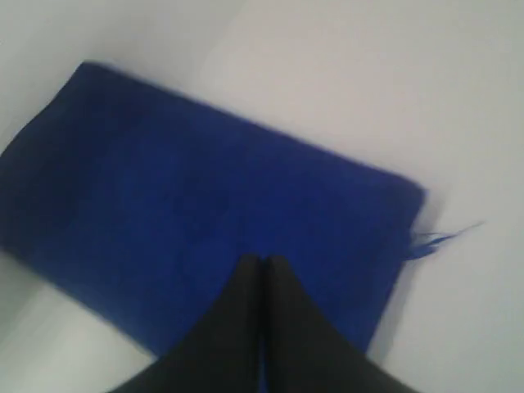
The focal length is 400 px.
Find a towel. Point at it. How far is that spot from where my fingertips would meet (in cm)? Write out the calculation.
Where the fingertips would meet: pixel (259, 286), depth ≈ 12.0 cm
Towel: pixel (205, 179), depth ≈ 28.8 cm
Ahead = object depth - fingertip depth = 28.8 - 12.0 = 16.8 cm
Right of the fingertips ≈ -3.9 cm
Down from the fingertips ≈ -3.2 cm
Distance = sqrt(ahead^2 + right^2 + down^2) = sqrt(16.8^2 + (-3.9)^2 + (-3.2)^2) = 17.5 cm
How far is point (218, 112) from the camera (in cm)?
30.7
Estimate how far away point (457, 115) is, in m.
0.281
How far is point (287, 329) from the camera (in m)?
0.078
